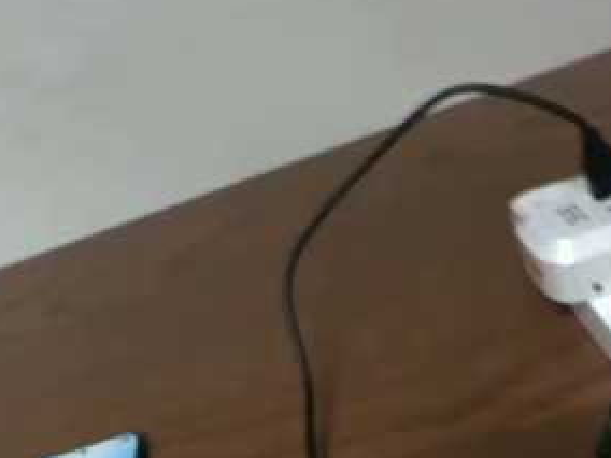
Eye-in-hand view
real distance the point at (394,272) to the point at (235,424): 0.142 meters
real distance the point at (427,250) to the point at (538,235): 0.116 meters
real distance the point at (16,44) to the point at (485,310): 0.413 meters
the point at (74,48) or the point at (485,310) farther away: The point at (74,48)
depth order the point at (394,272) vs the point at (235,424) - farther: The point at (394,272)
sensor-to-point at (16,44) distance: 0.544 meters
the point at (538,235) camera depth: 0.352 meters
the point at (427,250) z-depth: 0.462 meters
